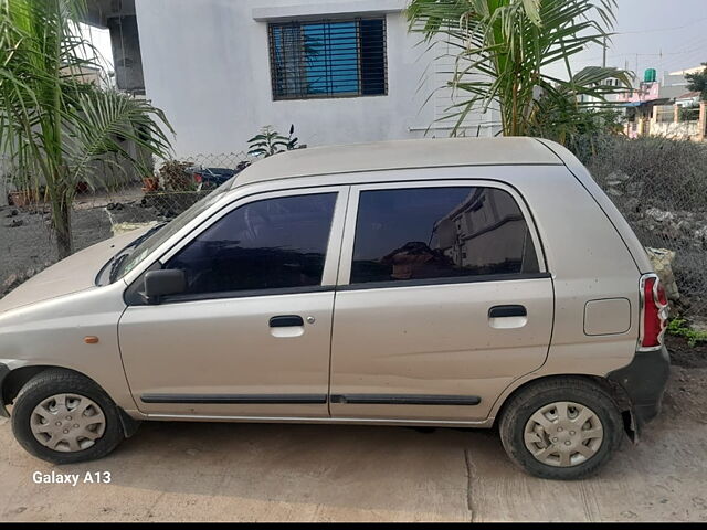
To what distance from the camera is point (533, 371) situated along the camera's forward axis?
105 inches

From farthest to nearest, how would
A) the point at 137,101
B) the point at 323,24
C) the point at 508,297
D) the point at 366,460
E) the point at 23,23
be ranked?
the point at 323,24 > the point at 137,101 > the point at 23,23 > the point at 366,460 > the point at 508,297

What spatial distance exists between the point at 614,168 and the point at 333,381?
5.42m

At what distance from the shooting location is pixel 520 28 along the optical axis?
3.82 m

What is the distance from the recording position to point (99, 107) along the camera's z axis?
466cm

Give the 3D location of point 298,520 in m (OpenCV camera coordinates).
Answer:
(-0.27, 1.27, 2.62)

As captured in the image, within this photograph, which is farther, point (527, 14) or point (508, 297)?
point (527, 14)

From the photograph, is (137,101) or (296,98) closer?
(137,101)

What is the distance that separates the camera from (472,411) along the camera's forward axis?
2.79 meters

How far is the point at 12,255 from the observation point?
23.2 ft

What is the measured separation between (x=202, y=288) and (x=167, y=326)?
262mm

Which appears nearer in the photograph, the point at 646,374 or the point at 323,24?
the point at 646,374

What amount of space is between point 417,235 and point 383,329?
0.51 metres

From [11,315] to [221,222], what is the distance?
1271mm

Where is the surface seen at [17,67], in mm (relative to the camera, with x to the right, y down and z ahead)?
(-2626, -1539, 4133)

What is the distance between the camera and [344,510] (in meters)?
2.68

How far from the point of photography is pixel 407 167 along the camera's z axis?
2.80 meters

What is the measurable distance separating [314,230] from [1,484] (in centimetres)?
225

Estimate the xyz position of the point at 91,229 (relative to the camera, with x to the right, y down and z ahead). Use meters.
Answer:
(-3.93, -0.54, 7.93)

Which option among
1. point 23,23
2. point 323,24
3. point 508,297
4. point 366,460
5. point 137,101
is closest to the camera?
point 508,297

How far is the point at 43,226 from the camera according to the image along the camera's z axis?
8.34 metres

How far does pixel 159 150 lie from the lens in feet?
16.3

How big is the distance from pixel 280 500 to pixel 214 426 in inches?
34.6
